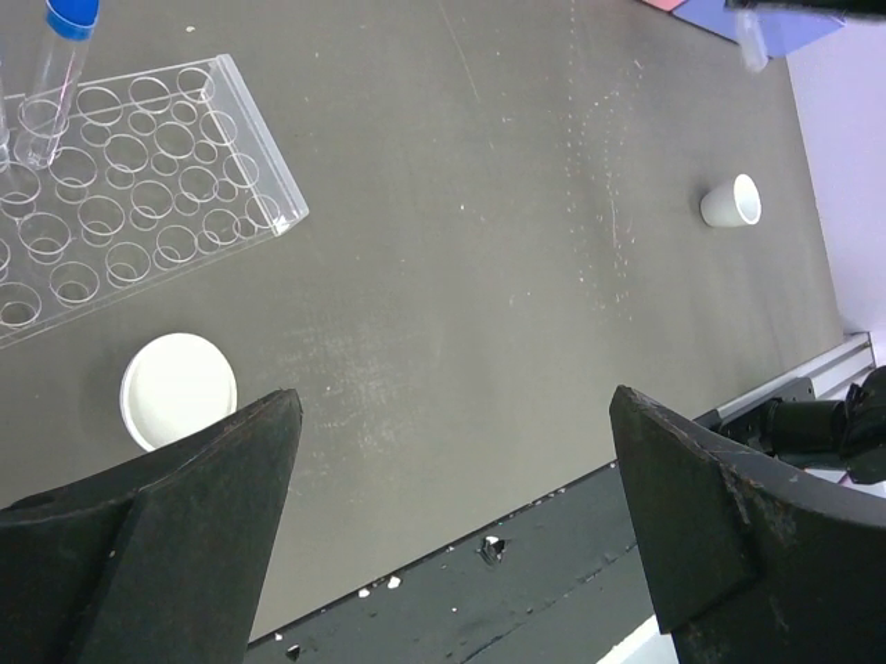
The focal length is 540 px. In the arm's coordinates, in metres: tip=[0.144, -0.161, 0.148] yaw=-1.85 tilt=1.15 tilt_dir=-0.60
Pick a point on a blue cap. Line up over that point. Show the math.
Blue cap: pixel (78, 26)
Going straight down, the gripper lands at: (289, 413)
Error right in the image ≈ -0.098 m
Error up in the image ≈ 0.112 m
Image right, in the arm's axes = (cos(yaw), sin(yaw)) = (cos(-1.85), sin(-1.85)) = (-0.276, -0.961)
Image up, in the arm's axes = (-sin(yaw), cos(yaw)) = (0.961, -0.276)
Move = error right × image right + error up × image up = -0.098 × (-0.276, -0.961) + 0.112 × (0.961, -0.276) = (0.135, 0.063) m
Goal = tip + move = (0.144, -0.161) + (0.135, 0.063) = (0.279, -0.098) m
Length of the move = √(0.135² + 0.063²) = 0.149 m
Lined up already (within 0.02 m)? 0.149 ≥ 0.02, so no
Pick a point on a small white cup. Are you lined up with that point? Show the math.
Small white cup: pixel (730, 206)
Going straight down, the gripper lands at: (289, 413)
Error right in the image ≈ 0.372 m
Error up in the image ≈ 0.187 m
Image right, in the arm's axes = (cos(yaw), sin(yaw)) = (cos(-1.85), sin(-1.85)) = (-0.276, -0.961)
Image up, in the arm's axes = (-sin(yaw), cos(yaw)) = (0.961, -0.276)
Move = error right × image right + error up × image up = 0.372 × (-0.276, -0.961) + 0.187 × (0.961, -0.276) = (0.077, -0.409) m
Goal = tip + move = (0.144, -0.161) + (0.077, -0.409) = (0.221, -0.570) m
Length of the move = √(0.077² + (-0.409)²) = 0.416 m
Lined up (within 0.02 m)? 0.416 ≥ 0.02, so no
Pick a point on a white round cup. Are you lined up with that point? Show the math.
White round cup: pixel (180, 386)
Going straight down, the gripper lands at: (289, 413)
Error right in the image ≈ -0.051 m
Error up in the image ≈ 0.009 m
Image right, in the arm's axes = (cos(yaw), sin(yaw)) = (cos(-1.85), sin(-1.85)) = (-0.276, -0.961)
Image up, in the arm's axes = (-sin(yaw), cos(yaw)) = (0.961, -0.276)
Move = error right × image right + error up × image up = -0.051 × (-0.276, -0.961) + 0.009 × (0.961, -0.276) = (0.023, 0.047) m
Goal = tip + move = (0.144, -0.161) + (0.023, 0.047) = (0.167, -0.114) m
Length of the move = √(0.023² + 0.047²) = 0.052 m
Lined up (within 0.02 m)? 0.052 ≥ 0.02, so no
